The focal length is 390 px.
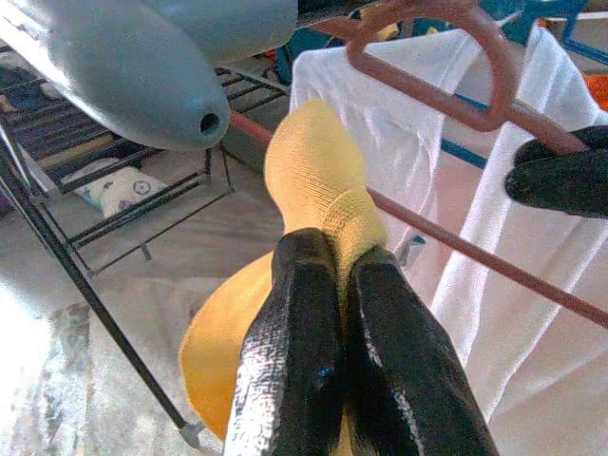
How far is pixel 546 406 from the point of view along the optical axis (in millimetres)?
375

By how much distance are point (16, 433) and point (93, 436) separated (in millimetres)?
163

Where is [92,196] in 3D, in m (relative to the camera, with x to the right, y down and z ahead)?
(-0.701, -0.099, 1.246)

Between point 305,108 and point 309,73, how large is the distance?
0.909 ft

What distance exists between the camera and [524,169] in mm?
148

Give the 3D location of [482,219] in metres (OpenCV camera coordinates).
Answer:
(0.130, -0.005, 0.288)

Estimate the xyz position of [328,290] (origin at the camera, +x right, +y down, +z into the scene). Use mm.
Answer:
(4, 11, 69)

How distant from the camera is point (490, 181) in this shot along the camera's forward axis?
10.78 inches

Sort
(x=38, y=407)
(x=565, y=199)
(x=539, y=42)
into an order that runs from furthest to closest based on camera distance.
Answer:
1. (x=38, y=407)
2. (x=539, y=42)
3. (x=565, y=199)

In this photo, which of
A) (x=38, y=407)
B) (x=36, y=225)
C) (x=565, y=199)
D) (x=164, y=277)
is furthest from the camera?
(x=164, y=277)

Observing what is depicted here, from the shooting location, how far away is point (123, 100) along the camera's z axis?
0.179ft

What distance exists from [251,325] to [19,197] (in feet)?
1.97

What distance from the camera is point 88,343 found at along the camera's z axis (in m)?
0.92

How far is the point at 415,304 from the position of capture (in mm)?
67

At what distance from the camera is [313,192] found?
10.1cm

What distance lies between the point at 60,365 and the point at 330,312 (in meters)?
1.05

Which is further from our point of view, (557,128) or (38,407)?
(38,407)

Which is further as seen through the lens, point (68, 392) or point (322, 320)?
point (68, 392)

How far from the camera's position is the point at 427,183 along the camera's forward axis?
0.32m

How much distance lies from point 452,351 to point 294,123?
8.1 cm

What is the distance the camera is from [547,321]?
0.32m

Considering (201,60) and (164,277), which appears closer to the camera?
(201,60)

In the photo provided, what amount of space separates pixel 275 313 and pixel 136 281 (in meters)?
1.10
